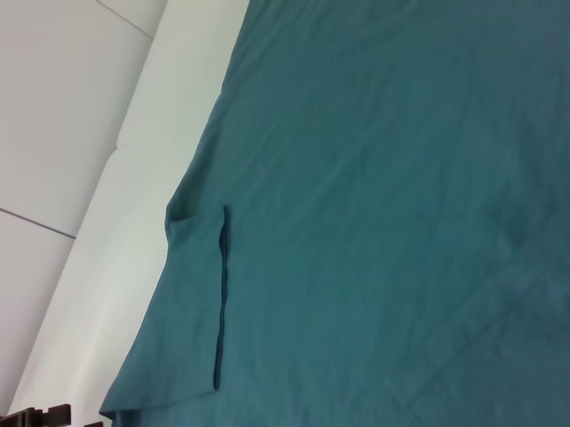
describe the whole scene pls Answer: A large piece of teal cloth covers most of the view, lying on a white surface. Part of it is folded over near the left edge, and there are soft wrinkles elsewhere. Pale panels with thin dark seams show along the left side, and a bit of dark hardware pokes in at the bottom left.
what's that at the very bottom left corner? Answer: A small piece of dark hardware, likely part of the gripper.
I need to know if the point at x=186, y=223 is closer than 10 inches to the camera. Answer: no
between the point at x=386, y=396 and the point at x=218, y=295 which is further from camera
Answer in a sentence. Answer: The farther one is the point at x=218, y=295.
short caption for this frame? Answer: Teal fabric on a white surface
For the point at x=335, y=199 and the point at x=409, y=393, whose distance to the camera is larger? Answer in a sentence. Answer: The point at x=335, y=199 lies farther out.
